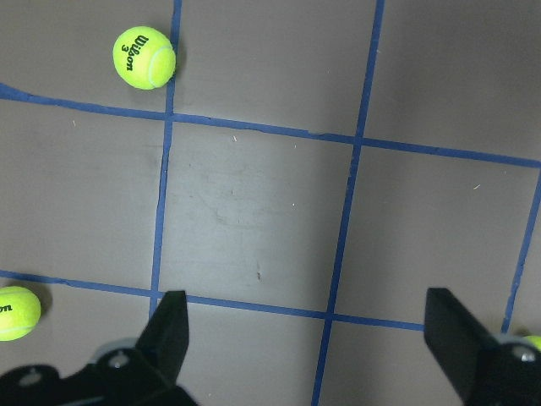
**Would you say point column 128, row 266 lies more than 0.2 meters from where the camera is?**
yes

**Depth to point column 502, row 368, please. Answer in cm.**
approx. 9.4 centimeters

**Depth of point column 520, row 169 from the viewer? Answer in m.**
approx. 0.501 meters

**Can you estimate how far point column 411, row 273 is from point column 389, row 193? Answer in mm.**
approx. 113 millimeters

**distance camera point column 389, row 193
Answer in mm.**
approx. 508 millimeters

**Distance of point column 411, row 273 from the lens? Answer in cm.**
approx. 52.6 centimeters

